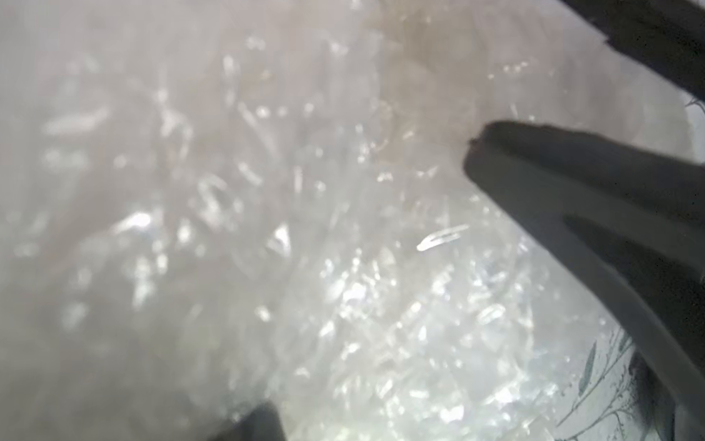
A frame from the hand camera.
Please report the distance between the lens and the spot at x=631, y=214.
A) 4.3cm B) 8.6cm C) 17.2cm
B

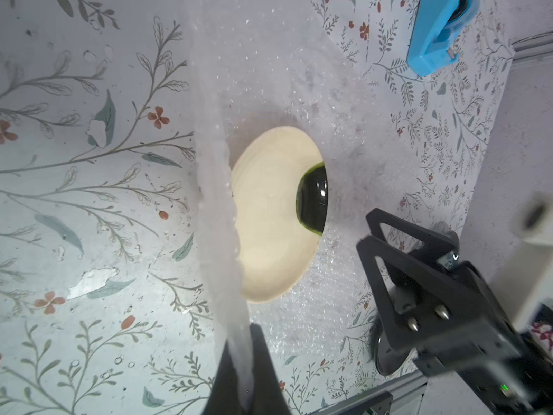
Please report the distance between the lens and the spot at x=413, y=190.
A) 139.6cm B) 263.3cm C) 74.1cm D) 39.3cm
D

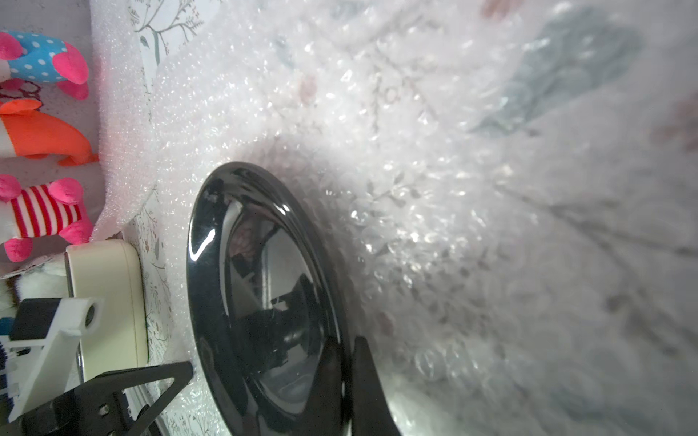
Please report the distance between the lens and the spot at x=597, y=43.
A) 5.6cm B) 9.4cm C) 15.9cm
A

